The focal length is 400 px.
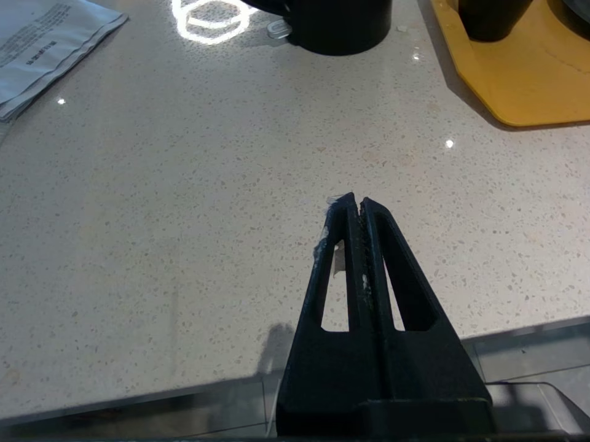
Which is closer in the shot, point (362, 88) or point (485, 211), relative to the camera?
point (485, 211)

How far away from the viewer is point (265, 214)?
0.38 meters

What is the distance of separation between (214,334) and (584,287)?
1.041ft

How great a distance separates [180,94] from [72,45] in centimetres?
16.5

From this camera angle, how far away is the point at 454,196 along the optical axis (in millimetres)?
378

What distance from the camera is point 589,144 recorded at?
396mm

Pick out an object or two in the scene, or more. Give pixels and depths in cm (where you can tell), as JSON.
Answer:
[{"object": "black kettle", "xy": [340, 24], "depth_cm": 45.2}, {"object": "black mug", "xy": [490, 19]}]

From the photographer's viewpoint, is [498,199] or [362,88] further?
[362,88]

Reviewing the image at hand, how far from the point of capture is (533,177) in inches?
15.00

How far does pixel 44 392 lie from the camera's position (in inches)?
12.69

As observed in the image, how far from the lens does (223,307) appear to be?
0.34 metres

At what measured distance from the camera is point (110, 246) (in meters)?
0.38

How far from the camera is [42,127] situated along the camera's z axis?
18.06 inches

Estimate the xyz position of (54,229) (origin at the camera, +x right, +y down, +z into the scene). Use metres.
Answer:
(-0.228, 0.008, 0.394)

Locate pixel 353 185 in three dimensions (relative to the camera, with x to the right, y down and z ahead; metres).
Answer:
(0.059, -0.035, 0.393)

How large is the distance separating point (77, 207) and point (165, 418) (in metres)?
0.81

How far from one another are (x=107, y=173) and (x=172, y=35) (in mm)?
216
